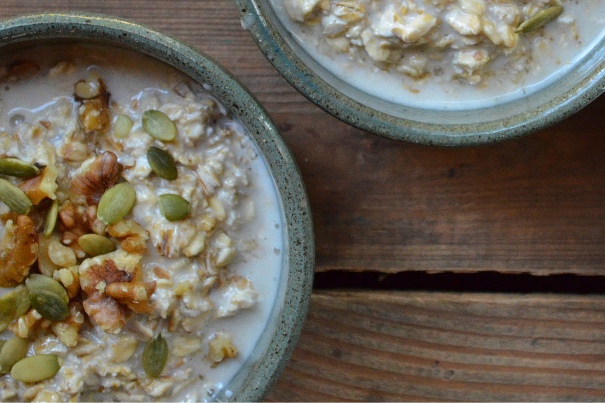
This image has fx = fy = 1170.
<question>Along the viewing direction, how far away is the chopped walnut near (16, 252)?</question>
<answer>Approx. 32.7 cm</answer>
